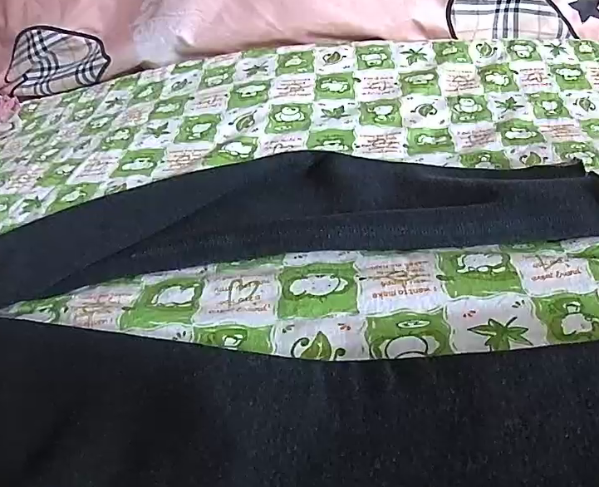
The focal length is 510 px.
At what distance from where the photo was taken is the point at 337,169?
0.345 metres

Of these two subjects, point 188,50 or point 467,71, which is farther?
point 188,50

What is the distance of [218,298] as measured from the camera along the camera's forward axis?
0.846 ft

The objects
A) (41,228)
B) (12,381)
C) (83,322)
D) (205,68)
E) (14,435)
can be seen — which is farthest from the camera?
(205,68)

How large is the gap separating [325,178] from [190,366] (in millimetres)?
179

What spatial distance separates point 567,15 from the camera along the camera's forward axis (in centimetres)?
49.2

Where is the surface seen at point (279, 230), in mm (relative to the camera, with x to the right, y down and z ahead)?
(-11, -7, 291)

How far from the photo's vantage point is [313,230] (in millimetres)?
287

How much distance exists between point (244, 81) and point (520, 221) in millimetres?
322

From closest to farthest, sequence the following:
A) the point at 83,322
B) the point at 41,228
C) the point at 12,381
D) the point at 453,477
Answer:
the point at 453,477 < the point at 12,381 < the point at 83,322 < the point at 41,228

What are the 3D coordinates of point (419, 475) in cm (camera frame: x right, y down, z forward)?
(4.1, 7.3, 15.1)

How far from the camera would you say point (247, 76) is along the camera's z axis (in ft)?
1.656

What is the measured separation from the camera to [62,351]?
8.65 inches

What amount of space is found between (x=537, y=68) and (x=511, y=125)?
0.374 ft

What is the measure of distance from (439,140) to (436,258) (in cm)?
17.8

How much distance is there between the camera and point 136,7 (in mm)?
544

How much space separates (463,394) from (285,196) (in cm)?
19.0

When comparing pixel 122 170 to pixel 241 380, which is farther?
pixel 122 170

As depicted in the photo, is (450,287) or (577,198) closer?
(450,287)

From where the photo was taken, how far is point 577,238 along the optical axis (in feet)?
0.884

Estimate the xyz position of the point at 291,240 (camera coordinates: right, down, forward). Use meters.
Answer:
(-0.005, -0.002, 0.287)

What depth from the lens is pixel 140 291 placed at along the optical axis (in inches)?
10.86

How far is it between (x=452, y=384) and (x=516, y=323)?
5.6 centimetres
